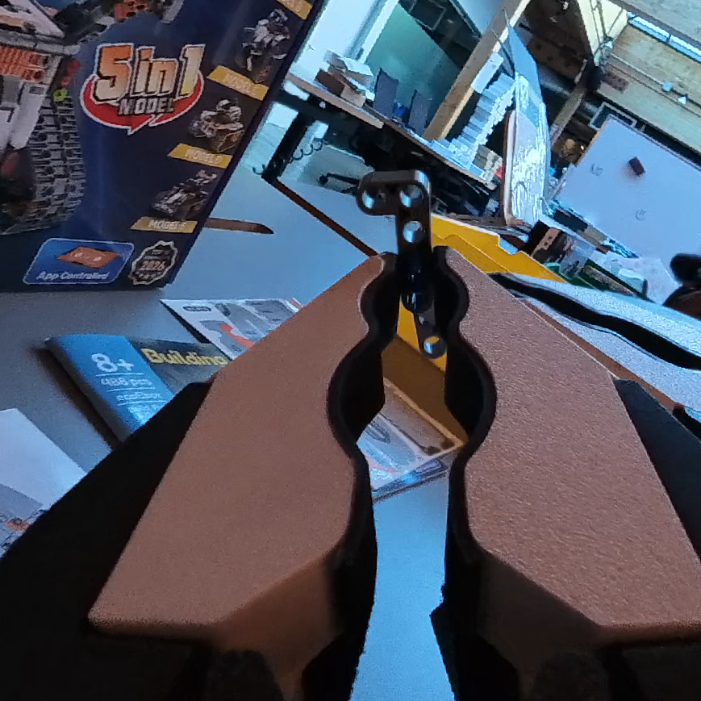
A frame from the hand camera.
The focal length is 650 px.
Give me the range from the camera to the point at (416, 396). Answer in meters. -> About 0.467 m.
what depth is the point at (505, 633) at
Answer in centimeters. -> Its depth is about 7.1 cm.
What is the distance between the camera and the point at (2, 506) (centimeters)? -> It's 21.2 cm away.
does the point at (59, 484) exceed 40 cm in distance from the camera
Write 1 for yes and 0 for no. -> 0
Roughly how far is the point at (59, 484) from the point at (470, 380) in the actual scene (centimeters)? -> 17.8 cm or so.
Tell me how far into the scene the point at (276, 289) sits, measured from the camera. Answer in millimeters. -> The depth is 503 mm.
